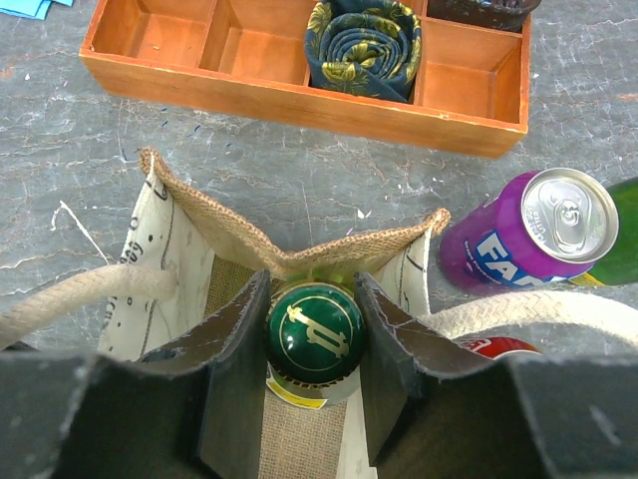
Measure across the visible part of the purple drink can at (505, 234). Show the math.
Physical span ≈ 12.0 cm
Edges: (439, 250), (615, 210)
Apparent span = √((615 - 439)² + (250 - 210)²) = 180 px
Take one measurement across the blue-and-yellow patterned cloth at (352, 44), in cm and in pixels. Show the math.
Physical span ≈ 8.7 cm
Edges: (305, 37), (420, 55)
Apparent span = √((420 - 305)² + (55 - 37)²) = 116 px
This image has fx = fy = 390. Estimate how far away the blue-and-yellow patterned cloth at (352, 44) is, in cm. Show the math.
Distance from the camera = focal length × physical span / apparent span = 390 × 8.7 / 116 = 29.2 cm
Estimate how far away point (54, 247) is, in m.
0.299
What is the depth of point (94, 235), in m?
0.304
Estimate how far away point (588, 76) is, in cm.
36.8
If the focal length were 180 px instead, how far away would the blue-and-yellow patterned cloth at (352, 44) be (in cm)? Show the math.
Distance from the camera = focal length × physical span / apparent span = 180 × 8.7 / 116 = 13.5 cm
